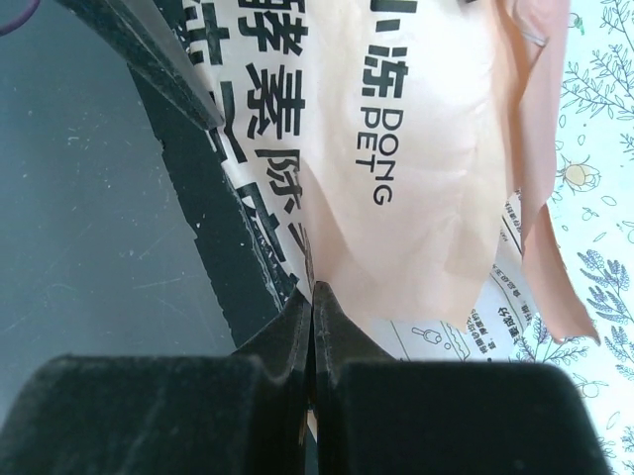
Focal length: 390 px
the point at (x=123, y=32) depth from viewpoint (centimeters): 8.0
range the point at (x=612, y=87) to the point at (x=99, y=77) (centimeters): 39.5
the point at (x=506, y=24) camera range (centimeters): 11.0
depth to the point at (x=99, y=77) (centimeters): 35.0
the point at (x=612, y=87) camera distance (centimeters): 22.1
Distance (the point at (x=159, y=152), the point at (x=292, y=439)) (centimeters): 32.2
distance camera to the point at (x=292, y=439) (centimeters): 6.3
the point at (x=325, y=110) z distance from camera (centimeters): 12.8
